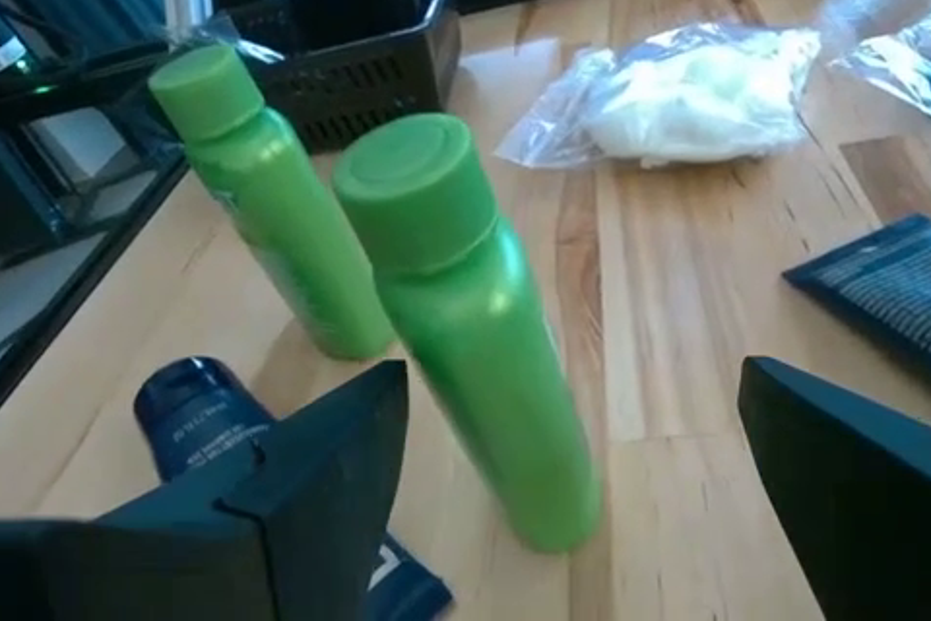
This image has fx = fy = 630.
the upright green bottle left or right of hand: Left.
claw alignment to the white soft packet: 5 centimetres right / 4 centimetres up.
jaw tips to the white soft packet forward along the tool axis: 14 centimetres.
